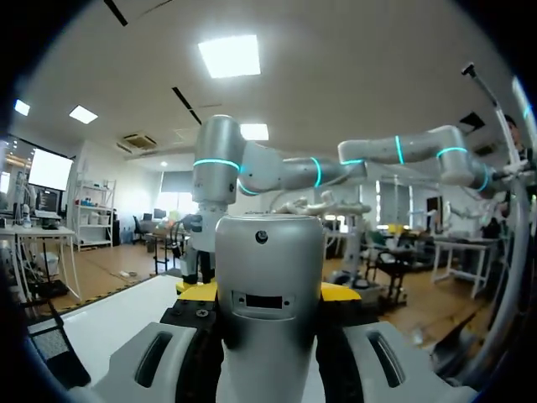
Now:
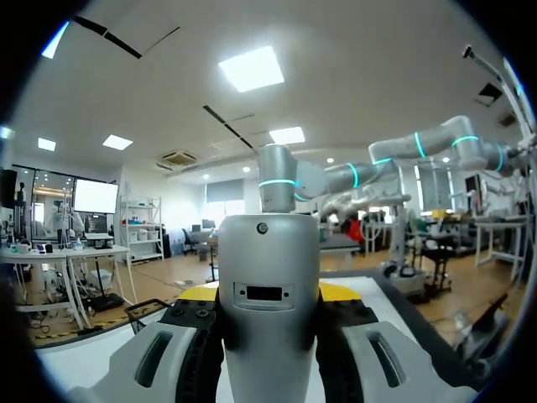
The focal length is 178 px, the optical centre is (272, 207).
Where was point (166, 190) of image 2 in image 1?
[122, 173]
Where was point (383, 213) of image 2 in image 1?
[337, 222]
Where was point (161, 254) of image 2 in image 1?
[110, 241]
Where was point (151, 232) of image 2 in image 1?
[102, 216]
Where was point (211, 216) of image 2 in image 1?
[164, 206]
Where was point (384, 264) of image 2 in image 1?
[336, 273]
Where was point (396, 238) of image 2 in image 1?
[351, 249]
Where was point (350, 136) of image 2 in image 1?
[315, 142]
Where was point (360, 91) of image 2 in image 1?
[335, 98]
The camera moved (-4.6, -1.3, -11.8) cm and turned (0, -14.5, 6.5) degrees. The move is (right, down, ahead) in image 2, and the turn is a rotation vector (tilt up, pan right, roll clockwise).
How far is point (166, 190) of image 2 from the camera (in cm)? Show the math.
In image 1: (122, 173)
Lens distortion: too large to triangulate
Depth by eye ≈ 481.2 cm
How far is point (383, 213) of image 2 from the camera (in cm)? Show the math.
In image 1: (337, 222)
Lens distortion: too large to triangulate
Depth by eye ≈ 445.5 cm
